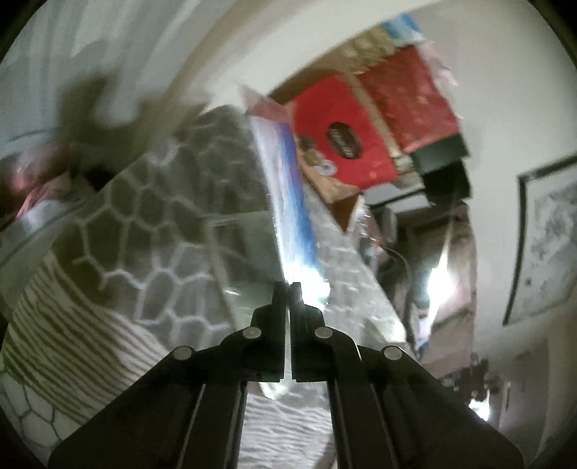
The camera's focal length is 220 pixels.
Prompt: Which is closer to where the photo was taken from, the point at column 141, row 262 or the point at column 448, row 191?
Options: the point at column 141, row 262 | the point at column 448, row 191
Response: the point at column 141, row 262

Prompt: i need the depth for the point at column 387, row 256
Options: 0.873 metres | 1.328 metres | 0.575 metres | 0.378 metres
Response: 0.873 metres

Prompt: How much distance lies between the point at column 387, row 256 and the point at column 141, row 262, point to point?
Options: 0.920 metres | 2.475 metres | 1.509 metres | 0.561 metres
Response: 0.920 metres

